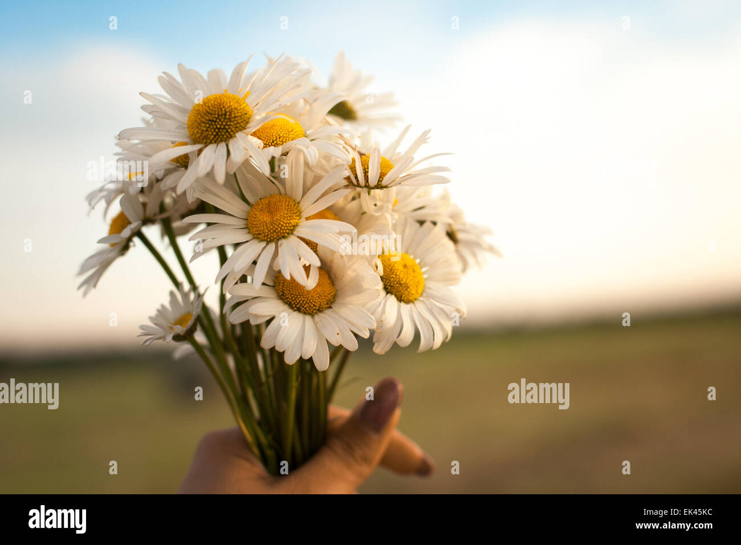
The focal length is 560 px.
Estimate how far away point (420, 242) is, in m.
0.258
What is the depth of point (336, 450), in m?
0.294
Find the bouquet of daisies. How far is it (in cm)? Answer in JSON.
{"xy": [284, 237], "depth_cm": 21.1}
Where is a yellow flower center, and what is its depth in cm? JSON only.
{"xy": [218, 118], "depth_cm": 20.5}
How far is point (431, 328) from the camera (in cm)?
23.5
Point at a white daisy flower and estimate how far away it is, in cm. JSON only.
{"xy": [216, 116], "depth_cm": 20.5}
